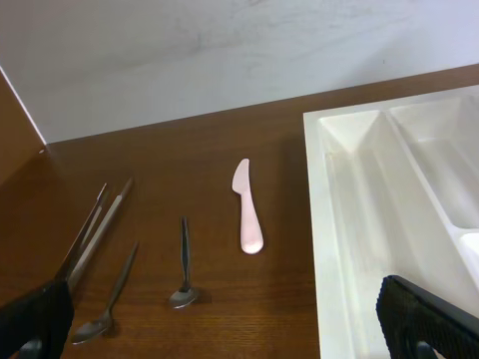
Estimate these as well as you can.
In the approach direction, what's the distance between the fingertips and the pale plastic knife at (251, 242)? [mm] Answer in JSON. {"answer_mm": 186}
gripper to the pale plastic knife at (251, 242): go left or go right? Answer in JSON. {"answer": "right"}
